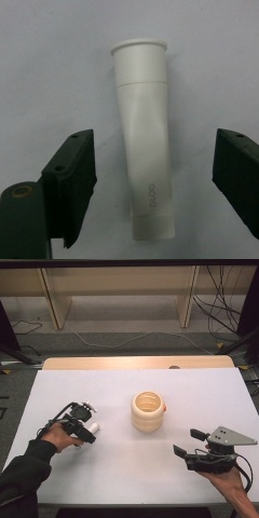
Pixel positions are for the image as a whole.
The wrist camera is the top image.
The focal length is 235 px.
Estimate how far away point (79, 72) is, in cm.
13.3
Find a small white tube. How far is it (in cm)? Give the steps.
Position in the image: (145, 146)
Edges: (138, 39), (146, 240)
Size in pixels = √((146 − 138)² + (240 − 39)²) = 201 px
Real size ≈ 9.3 cm
Distance = focal length × real size ÷ size in pixels = 235 × 9.3 ÷ 201 = 10.9 cm
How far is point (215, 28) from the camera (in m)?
0.129
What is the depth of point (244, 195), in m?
0.080
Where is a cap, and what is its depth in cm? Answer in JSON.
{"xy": [141, 60], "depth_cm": 10.7}
